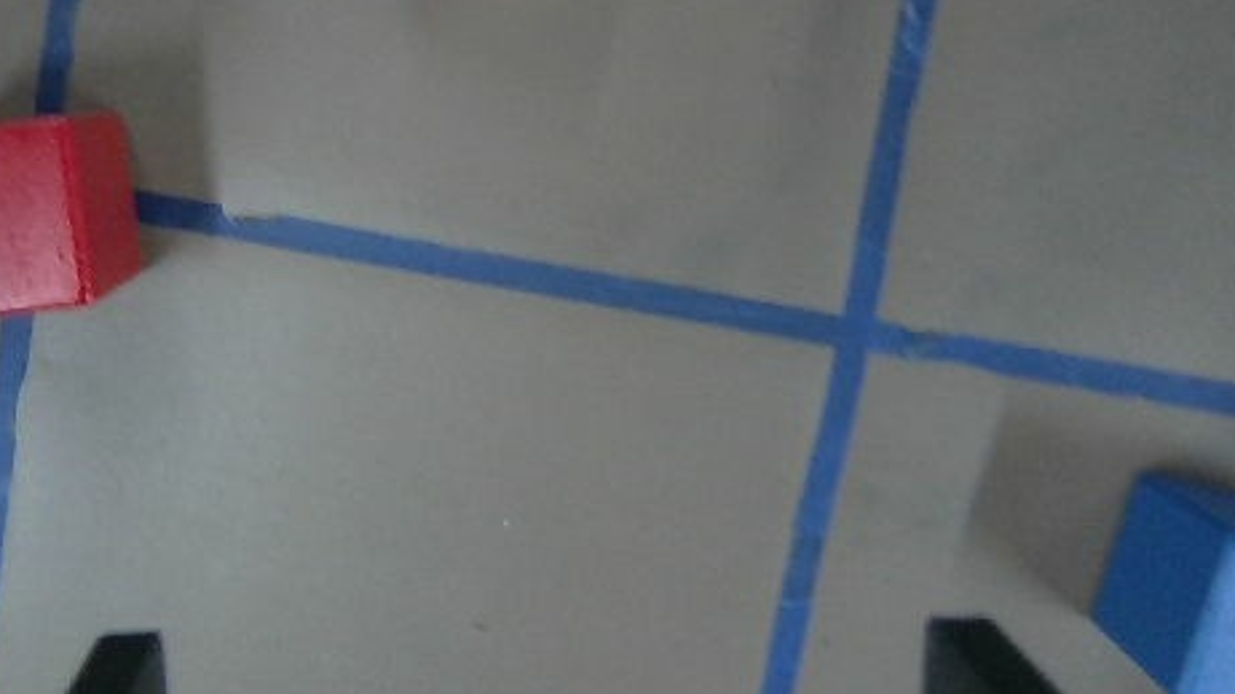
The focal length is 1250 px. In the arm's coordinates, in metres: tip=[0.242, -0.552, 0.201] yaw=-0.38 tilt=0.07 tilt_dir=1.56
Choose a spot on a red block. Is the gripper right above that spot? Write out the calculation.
Red block: at (14, 210)
Where the gripper would land: (506, 365)
Error right in the picture: about -0.128 m
Error up in the picture: about 0.052 m
Picture right, in the arm's axes = (cos(yaw), sin(yaw)) = (cos(-0.38), sin(-0.38)) = (0.929, -0.371)
Picture up, in the arm's axes = (-sin(yaw), cos(yaw)) = (0.371, 0.929)
Move = error right * picture right + error up * picture up = -0.128 * (0.929, -0.371) + 0.052 * (0.371, 0.929) = (-0.100, 0.096) m
Target = tip + move = (0.242, -0.552) + (-0.100, 0.096) = (0.142, -0.456) m
Length of the move = sqrt((-0.100)^2 + 0.096^2) = 0.139 m
Lined up (within 0.02 m)? 0.139 >= 0.02, so no
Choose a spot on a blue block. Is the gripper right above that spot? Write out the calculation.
Blue block: at (1198, 590)
Where the gripper would land: (506, 365)
Error right in the picture: about 0.184 m
Error up in the picture: about -0.059 m
Picture right, in the arm's axes = (cos(yaw), sin(yaw)) = (cos(-0.38), sin(-0.38)) = (0.929, -0.371)
Picture up, in the arm's axes = (-sin(yaw), cos(yaw)) = (0.371, 0.929)
Move = error right * picture right + error up * picture up = 0.184 * (0.929, -0.371) + (-0.059) * (0.371, 0.929) = (0.149, -0.123) m
Target = tip + move = (0.242, -0.552) + (0.149, -0.123) = (0.391, -0.675) m
Length of the move = sqrt(0.149^2 + (-0.123)^2) = 0.193 m
Lined up (within 0.02 m)? 0.193 >= 0.02, so no
